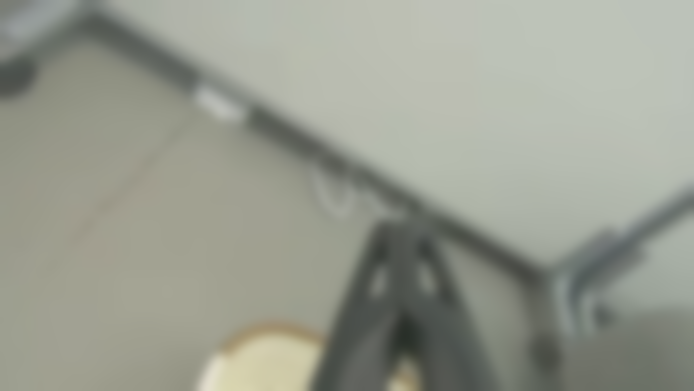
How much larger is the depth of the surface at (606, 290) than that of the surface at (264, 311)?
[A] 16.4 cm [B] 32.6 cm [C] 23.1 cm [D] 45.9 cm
B

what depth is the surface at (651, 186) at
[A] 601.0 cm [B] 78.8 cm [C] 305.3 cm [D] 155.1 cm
B

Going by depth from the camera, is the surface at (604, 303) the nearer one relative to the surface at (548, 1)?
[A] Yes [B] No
B

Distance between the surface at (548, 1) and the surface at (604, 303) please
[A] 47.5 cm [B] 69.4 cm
B

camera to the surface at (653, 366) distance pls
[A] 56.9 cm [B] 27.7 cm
A

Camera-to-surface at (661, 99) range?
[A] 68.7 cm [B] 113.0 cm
A

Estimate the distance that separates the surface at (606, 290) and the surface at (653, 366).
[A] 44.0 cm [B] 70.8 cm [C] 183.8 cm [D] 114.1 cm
A

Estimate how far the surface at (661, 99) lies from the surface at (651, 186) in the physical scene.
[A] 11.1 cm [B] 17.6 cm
B

